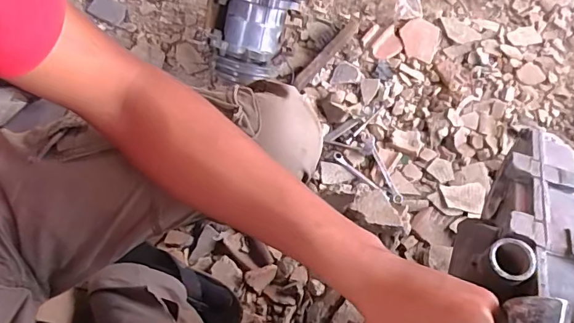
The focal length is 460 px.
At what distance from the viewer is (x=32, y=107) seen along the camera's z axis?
0.898 m

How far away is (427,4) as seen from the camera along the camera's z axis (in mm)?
1062

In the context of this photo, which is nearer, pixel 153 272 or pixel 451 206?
pixel 153 272

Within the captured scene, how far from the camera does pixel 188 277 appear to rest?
75.6cm

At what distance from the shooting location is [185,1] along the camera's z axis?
1036mm

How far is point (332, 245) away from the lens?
0.320m

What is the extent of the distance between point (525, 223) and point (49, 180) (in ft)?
1.411

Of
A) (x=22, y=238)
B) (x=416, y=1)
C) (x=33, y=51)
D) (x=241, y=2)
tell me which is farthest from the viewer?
(x=416, y=1)

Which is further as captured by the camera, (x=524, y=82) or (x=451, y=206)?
(x=524, y=82)

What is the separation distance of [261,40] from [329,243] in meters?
0.620

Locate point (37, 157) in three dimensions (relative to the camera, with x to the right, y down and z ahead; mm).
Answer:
(-234, -4, 430)

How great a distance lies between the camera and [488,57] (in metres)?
1.028

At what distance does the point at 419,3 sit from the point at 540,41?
29.1 centimetres

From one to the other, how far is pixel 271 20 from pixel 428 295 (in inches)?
26.59

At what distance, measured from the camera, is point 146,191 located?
417mm

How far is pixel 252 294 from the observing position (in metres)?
0.815

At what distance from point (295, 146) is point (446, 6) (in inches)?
32.79

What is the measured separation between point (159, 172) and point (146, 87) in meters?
0.067

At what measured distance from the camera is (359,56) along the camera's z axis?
3.287ft

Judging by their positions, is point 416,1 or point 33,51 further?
point 416,1

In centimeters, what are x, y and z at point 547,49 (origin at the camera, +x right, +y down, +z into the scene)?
(59.4, -25.7, 104.7)

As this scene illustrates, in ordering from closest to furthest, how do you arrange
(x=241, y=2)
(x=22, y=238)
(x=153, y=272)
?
(x=22, y=238) → (x=153, y=272) → (x=241, y=2)

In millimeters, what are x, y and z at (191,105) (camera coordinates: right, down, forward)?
(-73, -43, 353)
